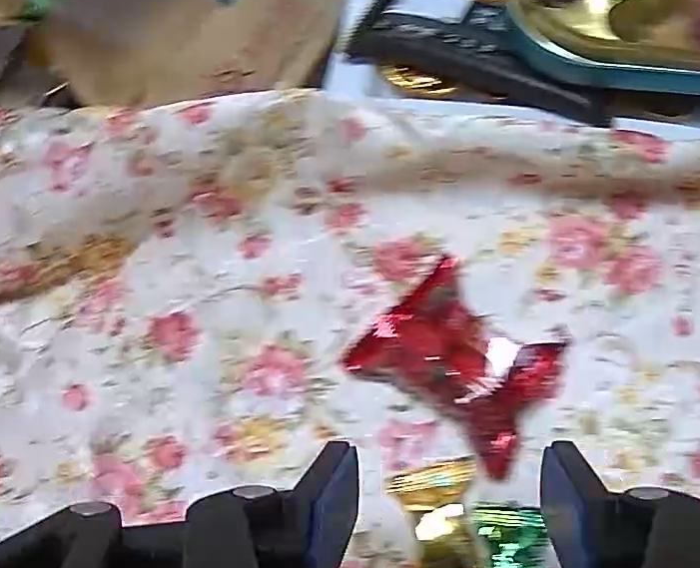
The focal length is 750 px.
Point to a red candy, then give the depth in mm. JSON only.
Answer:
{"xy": [460, 369], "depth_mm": 291}

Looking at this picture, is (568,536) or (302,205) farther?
(302,205)

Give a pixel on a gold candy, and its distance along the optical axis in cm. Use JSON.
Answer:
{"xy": [440, 519], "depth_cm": 29.0}

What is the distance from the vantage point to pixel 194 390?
34.0cm

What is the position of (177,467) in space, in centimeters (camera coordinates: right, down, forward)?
(-8.0, 8.3, 32.8)

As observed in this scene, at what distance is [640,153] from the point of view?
0.306m

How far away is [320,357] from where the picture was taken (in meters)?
0.337

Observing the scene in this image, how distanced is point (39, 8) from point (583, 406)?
0.996ft

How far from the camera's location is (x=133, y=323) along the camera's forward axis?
35.9 cm

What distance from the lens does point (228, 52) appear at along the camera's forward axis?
1.119 feet

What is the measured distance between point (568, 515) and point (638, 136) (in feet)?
0.810

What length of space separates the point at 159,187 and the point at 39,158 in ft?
0.195

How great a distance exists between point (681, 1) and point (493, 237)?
0.155 metres

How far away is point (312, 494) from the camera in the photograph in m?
0.112

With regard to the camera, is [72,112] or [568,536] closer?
[568,536]

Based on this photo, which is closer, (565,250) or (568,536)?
(568,536)

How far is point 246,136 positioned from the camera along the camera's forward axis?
1.086 feet

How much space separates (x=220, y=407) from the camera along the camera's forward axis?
1.099 ft

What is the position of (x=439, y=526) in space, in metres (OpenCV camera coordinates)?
(0.035, 0.098, 0.289)
